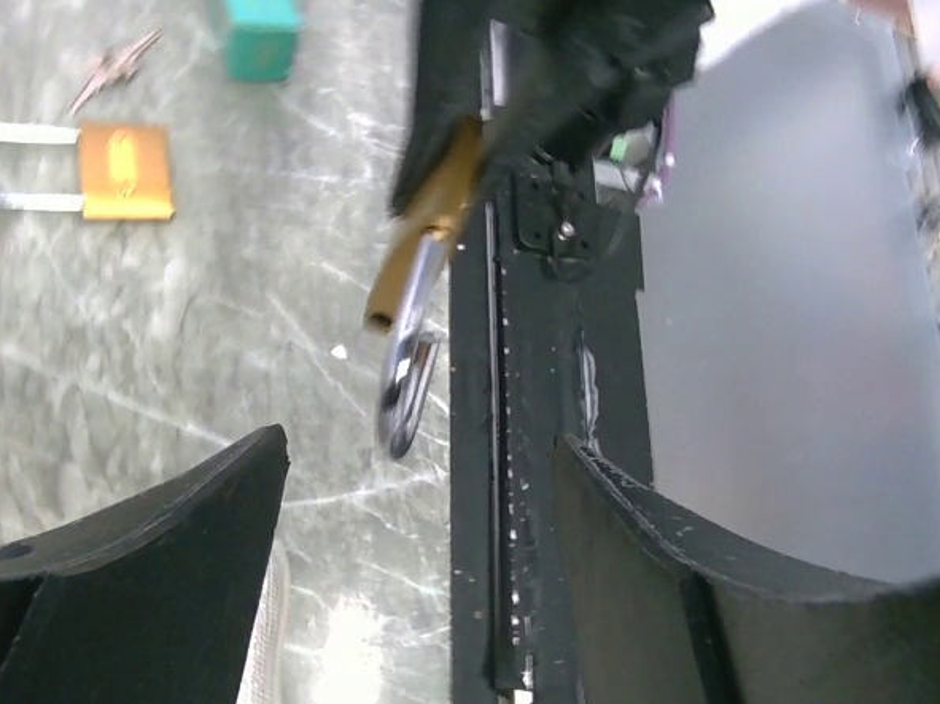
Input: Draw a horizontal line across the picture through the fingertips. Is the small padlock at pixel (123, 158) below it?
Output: no
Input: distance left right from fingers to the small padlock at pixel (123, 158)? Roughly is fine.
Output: left by 17 cm
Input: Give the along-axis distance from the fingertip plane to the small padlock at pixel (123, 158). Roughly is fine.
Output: 23 cm
